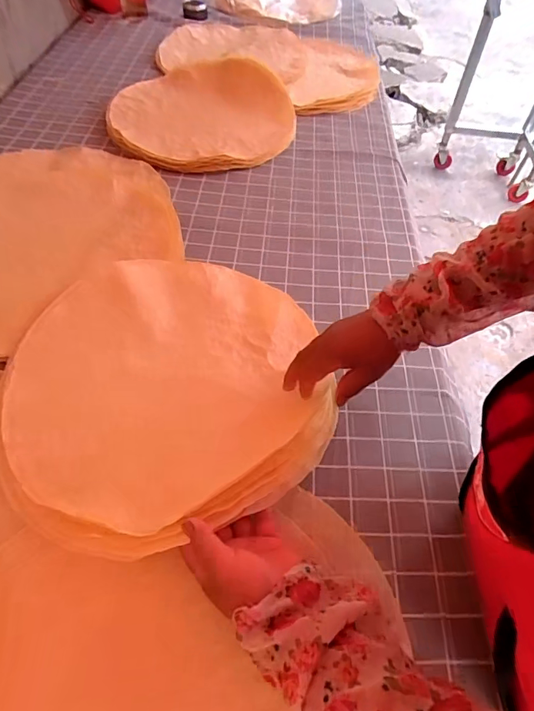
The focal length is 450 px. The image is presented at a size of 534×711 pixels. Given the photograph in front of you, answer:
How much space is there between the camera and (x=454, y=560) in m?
0.44

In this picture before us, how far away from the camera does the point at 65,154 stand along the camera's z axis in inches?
31.53

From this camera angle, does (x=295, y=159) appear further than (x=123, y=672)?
Yes

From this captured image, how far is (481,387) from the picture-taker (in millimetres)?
1403

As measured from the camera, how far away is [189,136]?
0.83 metres

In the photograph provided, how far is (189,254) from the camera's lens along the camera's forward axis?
0.68 meters

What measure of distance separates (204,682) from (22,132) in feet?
3.08

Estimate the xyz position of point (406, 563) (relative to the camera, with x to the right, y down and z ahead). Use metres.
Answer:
(0.137, 0.201, 0.436)

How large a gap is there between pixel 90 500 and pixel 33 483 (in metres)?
0.06

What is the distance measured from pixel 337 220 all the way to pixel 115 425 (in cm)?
47.6

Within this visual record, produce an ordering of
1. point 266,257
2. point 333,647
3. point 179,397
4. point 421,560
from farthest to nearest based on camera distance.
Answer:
1. point 266,257
2. point 179,397
3. point 421,560
4. point 333,647

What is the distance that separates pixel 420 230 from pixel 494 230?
5.112 feet

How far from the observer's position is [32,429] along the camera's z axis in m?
0.49

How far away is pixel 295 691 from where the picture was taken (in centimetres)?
30.1

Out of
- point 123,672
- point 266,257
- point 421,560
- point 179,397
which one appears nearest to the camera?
point 123,672

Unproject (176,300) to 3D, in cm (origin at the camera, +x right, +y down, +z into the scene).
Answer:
(-11.7, -7.4, 59.7)

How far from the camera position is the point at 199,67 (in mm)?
925

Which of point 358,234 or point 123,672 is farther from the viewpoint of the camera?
point 358,234

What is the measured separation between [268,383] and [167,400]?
0.386 ft

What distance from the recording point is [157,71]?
3.379 feet

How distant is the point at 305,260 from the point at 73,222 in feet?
1.16

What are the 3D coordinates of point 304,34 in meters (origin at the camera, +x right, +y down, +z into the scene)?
(0.104, -0.878, 1.185)

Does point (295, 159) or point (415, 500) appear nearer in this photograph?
point (415, 500)
